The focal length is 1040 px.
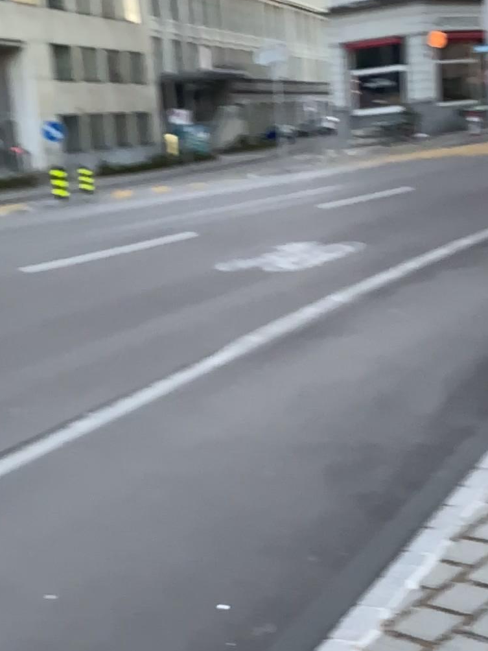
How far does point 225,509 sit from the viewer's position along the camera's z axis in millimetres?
4184

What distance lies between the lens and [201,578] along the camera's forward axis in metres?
3.60

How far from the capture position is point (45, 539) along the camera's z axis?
4.15 metres

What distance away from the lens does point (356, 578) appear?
3.45 meters

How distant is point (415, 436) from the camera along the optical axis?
4727 millimetres

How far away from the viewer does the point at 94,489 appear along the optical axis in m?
4.65

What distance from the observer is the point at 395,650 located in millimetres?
2949
